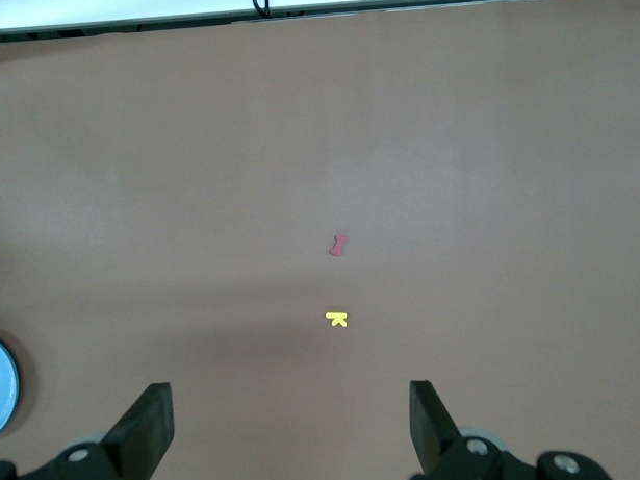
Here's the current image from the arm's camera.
- What's the camera's distance to the small red squiggle @ (337, 246)?
[A] 391 mm [B] 145 mm [C] 238 mm [D] 641 mm
- [D]
- Please report the distance between the lens and the spot at pixel (193, 267).
[A] 1658 mm [B] 1039 mm [C] 651 mm
- [C]
- the depth at the tiny yellow letter @ (337, 321)?
[A] 1307 mm [B] 2670 mm [C] 640 mm [D] 313 mm
- [C]
- Can you tell if the spot at pixel (101, 272) is more than 300 mm away from the camera?
[A] No [B] Yes
- [B]
- What's the camera depth reading for the spot at pixel (92, 41)?
[A] 398 mm [B] 650 mm [C] 1061 mm
- [B]
- In three-dimensional space, how far apart are the small red squiggle @ (337, 246) and the tiny yellow letter @ (337, 321)?
[A] 177 mm [B] 119 mm [C] 80 mm [D] 264 mm
- [B]
